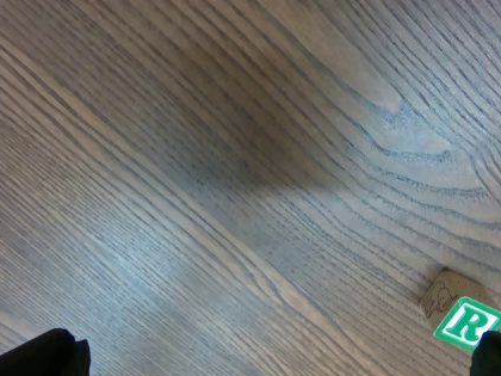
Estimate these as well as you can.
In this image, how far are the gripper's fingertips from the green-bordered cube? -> Approximately 0.163 m.
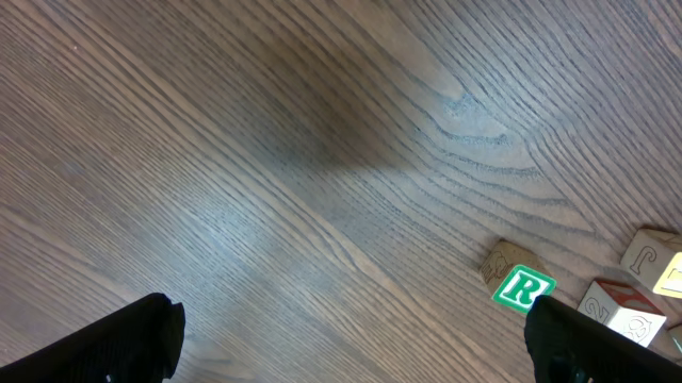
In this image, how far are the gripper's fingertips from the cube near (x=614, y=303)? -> Approximately 0.221 m.
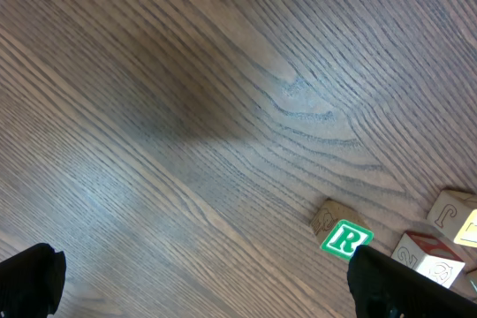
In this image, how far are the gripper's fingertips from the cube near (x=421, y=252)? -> Approximately 0.221 m.
